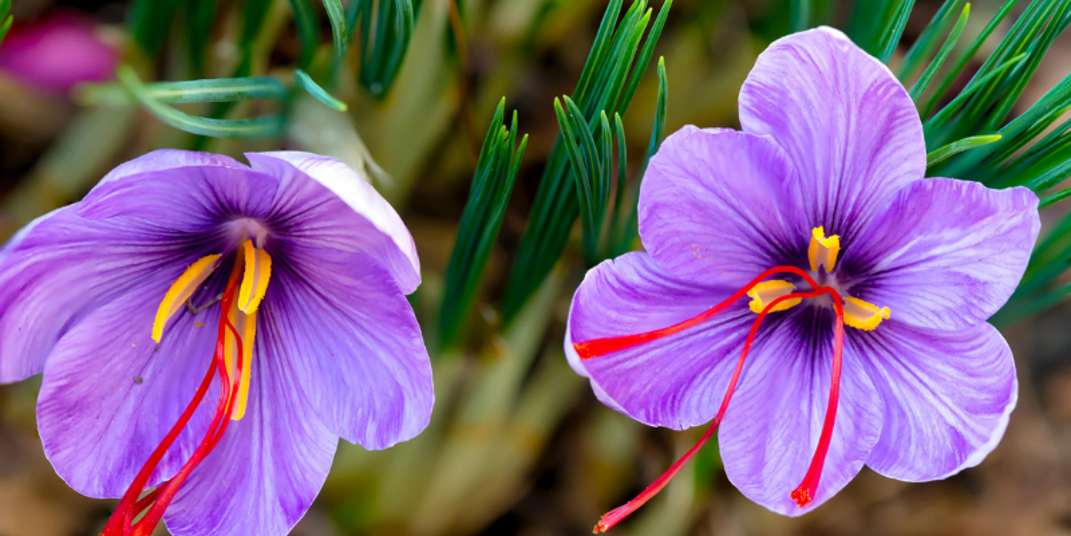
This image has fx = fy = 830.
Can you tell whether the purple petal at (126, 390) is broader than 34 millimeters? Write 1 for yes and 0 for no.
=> 0
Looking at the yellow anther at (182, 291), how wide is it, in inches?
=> 0.1 inches or so.
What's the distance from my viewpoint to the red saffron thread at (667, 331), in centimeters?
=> Looks like 8.4 centimeters.
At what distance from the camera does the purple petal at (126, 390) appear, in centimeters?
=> 9.3 centimeters from the camera.
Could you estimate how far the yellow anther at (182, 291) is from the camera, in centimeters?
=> Approximately 9.2 centimeters.
